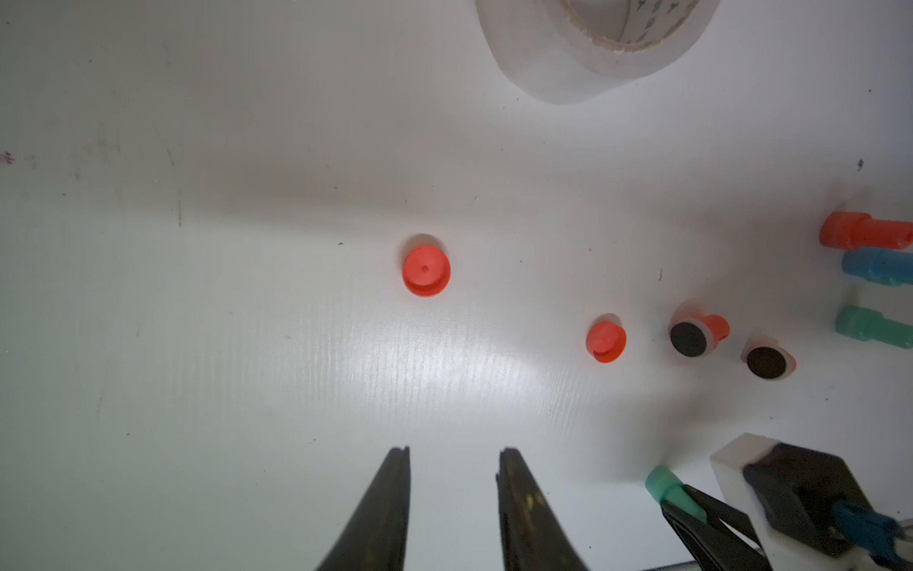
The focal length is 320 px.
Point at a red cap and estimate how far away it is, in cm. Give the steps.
Position in the image: (426, 266)
Edge pixels: (402, 271), (450, 271)
Apparent span = 450 - 402 = 48 px
Real span ≈ 2.6 cm
Depth = focal length · real span / apparent span = 320 · 2.6 / 48 = 17.3 cm
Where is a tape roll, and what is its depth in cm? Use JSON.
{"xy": [568, 48], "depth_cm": 12.3}
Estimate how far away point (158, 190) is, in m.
0.140
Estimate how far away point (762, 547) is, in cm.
19.5
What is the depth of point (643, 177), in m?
0.195
